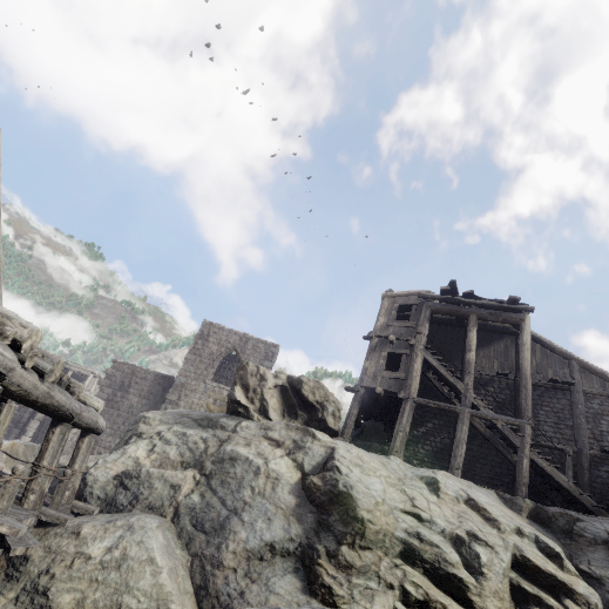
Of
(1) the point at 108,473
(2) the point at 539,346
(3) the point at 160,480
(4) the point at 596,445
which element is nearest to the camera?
(3) the point at 160,480

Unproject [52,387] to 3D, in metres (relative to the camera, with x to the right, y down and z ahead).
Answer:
(-4.76, 1.63, 7.41)

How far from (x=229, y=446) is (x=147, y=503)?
256 cm

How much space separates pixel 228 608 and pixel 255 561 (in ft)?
3.47

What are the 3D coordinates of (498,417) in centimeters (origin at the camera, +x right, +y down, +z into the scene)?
(789, 463, 1442)

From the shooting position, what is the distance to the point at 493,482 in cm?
1500

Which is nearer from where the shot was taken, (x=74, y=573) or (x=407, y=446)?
(x=74, y=573)

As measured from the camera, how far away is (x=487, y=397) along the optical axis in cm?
1711

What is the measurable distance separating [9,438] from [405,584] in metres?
41.0

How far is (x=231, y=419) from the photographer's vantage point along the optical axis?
1269 centimetres

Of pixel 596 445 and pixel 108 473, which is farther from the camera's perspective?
pixel 596 445

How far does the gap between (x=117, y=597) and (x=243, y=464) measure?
4.08 m

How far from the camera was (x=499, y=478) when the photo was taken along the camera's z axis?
15021 mm

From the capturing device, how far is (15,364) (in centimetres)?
551

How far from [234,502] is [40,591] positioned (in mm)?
4008

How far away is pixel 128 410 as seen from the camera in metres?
26.4

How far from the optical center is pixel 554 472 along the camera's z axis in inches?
506

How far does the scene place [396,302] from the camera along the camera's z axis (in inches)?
749

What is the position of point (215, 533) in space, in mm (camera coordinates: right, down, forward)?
(-2139, 5597, 8934)

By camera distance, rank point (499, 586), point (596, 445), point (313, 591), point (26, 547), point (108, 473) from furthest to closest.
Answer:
point (596, 445) > point (108, 473) > point (499, 586) > point (313, 591) > point (26, 547)

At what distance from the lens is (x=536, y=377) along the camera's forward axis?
56.0ft

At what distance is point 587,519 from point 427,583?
6.33 meters

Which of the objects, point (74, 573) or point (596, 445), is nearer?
point (74, 573)
